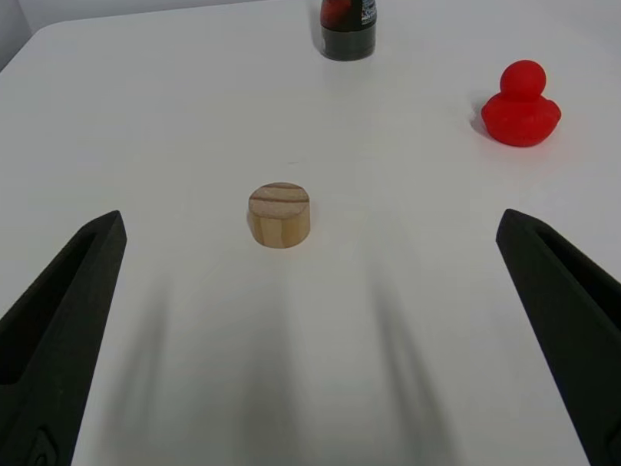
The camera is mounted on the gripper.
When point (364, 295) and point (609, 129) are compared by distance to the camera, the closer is point (364, 295).
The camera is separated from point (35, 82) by 44.3 centimetres.
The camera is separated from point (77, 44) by 50.8 centimetres.
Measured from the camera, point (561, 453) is 17.7 centimetres away.
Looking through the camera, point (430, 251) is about 25.7 centimetres away.
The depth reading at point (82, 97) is 41.3 centimetres.
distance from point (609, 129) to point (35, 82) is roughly 46.6 centimetres
